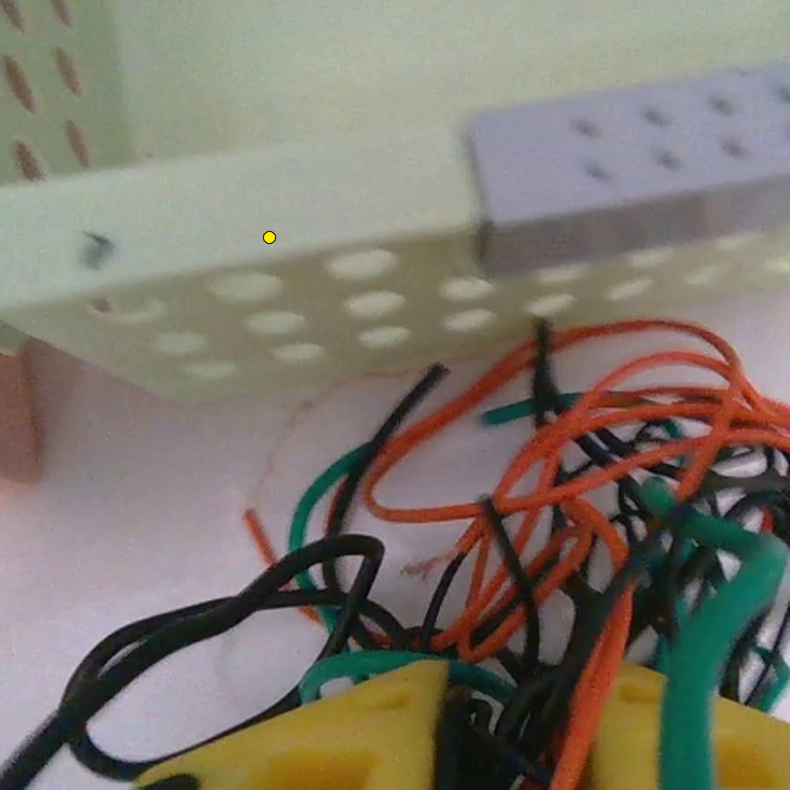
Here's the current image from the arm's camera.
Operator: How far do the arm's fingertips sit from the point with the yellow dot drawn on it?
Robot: 2.6 in
